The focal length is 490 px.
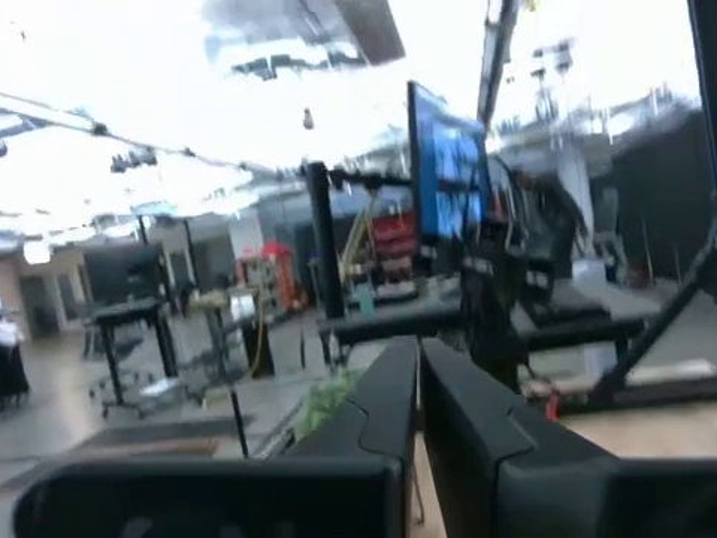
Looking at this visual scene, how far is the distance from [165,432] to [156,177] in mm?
2525

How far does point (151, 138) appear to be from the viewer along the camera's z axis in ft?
14.432

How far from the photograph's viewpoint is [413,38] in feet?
12.472

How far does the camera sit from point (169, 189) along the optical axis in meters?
4.574

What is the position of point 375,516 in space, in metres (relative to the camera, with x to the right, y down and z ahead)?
(0.001, 0.018, 0.035)

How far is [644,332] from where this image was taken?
0.712 m

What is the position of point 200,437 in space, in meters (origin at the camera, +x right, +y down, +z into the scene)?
(-0.913, 0.976, 2.819)

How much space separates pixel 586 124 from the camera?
380.1 cm

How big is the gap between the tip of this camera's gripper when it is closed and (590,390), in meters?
0.599

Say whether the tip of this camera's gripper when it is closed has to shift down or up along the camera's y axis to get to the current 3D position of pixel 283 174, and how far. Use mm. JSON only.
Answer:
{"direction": "up", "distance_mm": 914}

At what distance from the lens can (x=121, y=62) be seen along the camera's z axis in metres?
3.656

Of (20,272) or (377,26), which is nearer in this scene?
(377,26)

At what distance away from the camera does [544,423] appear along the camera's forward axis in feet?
0.215

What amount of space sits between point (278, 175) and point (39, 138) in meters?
2.037

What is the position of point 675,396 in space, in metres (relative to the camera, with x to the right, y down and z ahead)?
(0.377, 0.152, 0.557)

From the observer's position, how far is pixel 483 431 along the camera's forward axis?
0.210 ft

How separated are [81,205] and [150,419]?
2329 millimetres

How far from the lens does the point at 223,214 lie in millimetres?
4610

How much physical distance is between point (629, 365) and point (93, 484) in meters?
0.741

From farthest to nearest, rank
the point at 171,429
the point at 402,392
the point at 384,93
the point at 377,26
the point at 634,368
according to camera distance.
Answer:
the point at 384,93 > the point at 377,26 > the point at 171,429 > the point at 634,368 > the point at 402,392

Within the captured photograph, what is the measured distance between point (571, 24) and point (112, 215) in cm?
420.3

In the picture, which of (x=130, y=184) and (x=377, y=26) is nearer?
(x=377, y=26)

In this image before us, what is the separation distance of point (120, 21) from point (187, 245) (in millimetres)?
1862

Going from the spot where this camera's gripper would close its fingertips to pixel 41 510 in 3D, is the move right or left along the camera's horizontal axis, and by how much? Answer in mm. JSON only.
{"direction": "left", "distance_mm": 37}

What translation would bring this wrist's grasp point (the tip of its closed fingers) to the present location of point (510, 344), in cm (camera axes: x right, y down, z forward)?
(21.7, 9.5, 61.8)

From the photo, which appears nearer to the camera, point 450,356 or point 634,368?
point 450,356

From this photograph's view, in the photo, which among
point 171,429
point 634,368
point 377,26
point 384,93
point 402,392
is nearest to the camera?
point 402,392
